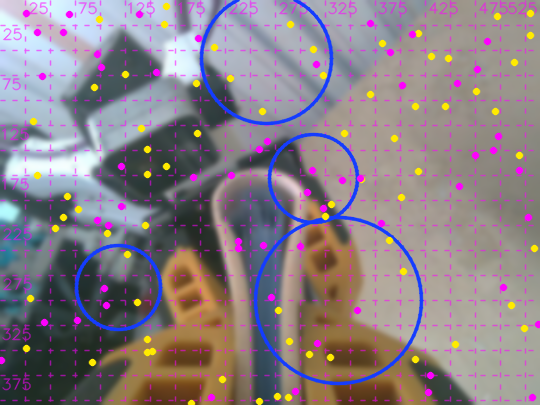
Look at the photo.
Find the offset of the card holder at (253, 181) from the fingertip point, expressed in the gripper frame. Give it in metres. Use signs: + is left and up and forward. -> +0.005, +0.032, +0.025
